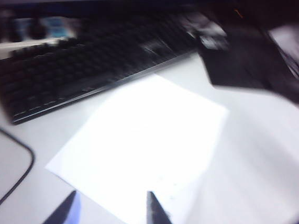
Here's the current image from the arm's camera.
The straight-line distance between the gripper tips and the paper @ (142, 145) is 30.7 centimetres.
